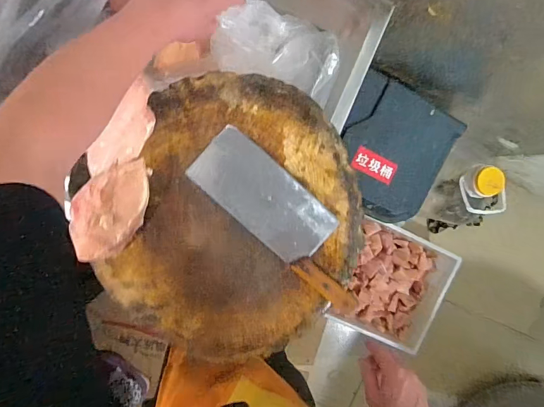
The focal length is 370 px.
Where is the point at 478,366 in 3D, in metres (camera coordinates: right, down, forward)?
(0.716, 0.564, 1.280)

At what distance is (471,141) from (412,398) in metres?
1.028

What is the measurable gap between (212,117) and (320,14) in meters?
0.289

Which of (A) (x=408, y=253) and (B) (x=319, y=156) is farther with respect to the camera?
(A) (x=408, y=253)

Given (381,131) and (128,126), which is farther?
(381,131)

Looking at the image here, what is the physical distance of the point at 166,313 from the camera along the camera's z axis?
561mm

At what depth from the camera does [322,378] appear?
4.403 feet

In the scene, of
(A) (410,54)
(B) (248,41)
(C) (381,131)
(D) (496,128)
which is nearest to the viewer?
(B) (248,41)

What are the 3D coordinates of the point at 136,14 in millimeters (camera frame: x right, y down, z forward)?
(-153, -213, 416)

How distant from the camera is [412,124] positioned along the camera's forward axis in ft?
3.353

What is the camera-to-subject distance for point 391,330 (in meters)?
1.316

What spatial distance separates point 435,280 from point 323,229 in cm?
94.4

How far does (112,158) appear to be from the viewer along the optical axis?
0.520 meters

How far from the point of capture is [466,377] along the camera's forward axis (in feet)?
4.226

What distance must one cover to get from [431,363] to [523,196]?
741 millimetres

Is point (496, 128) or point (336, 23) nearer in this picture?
point (336, 23)

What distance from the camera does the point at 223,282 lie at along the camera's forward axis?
1.880ft

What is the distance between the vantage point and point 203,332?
1.872 ft

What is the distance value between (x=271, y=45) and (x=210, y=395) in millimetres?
591

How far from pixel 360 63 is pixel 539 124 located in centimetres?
69.8

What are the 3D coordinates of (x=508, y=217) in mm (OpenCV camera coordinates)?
(980, 56, 1529)

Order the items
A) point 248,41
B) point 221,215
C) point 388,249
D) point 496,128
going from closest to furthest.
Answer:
point 221,215 < point 248,41 < point 496,128 < point 388,249

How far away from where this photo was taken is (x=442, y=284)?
1308mm
